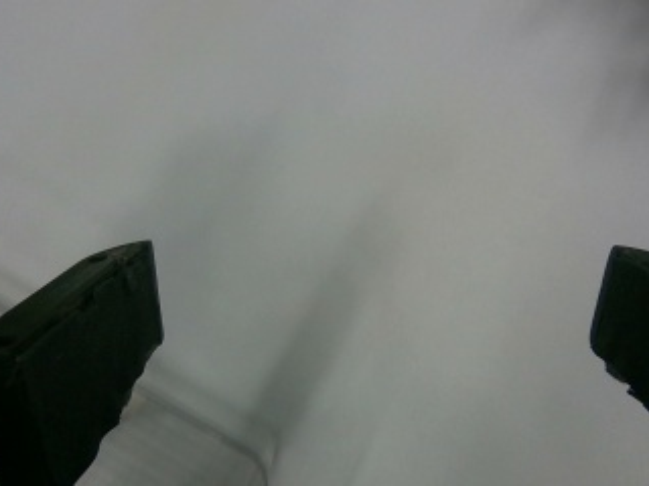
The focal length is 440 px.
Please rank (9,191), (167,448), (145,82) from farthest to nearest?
(145,82)
(9,191)
(167,448)

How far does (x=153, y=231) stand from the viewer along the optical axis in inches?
8.90

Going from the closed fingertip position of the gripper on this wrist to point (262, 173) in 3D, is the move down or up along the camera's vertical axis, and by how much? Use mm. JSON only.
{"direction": "up", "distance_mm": 46}

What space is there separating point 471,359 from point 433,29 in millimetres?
202

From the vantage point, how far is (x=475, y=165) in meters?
0.251

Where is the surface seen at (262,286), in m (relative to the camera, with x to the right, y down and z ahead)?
(-0.031, 0.022, 0.222)

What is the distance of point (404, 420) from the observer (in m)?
0.209

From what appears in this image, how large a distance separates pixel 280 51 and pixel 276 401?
0.648 feet

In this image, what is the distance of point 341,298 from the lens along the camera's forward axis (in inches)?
8.80

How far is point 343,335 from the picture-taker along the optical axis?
0.716 ft

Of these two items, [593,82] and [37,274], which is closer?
[37,274]

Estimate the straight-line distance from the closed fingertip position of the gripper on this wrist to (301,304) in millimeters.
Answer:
113

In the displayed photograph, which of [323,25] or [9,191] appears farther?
[323,25]

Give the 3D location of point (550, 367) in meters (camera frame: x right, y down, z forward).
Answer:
(0.115, 0.064, 0.220)

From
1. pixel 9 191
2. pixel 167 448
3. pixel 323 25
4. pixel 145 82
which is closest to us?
pixel 167 448

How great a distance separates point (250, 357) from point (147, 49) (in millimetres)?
186

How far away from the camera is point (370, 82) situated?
0.858 feet

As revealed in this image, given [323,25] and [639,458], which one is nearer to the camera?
[639,458]

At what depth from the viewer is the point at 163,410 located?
20.2 cm

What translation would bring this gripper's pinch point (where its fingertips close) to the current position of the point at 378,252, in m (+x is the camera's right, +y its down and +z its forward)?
(0.016, -0.003, 0.118)

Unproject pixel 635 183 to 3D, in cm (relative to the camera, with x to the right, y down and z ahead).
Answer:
(18.4, -3.5, 25.4)

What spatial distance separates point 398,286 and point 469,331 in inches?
1.67

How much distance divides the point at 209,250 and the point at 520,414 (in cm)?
17.5

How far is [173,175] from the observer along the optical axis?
0.236m

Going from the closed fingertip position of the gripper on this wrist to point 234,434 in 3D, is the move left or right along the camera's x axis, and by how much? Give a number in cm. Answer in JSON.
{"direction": "left", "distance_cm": 5.3}

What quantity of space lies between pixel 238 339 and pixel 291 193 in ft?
0.265

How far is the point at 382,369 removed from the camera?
0.705ft
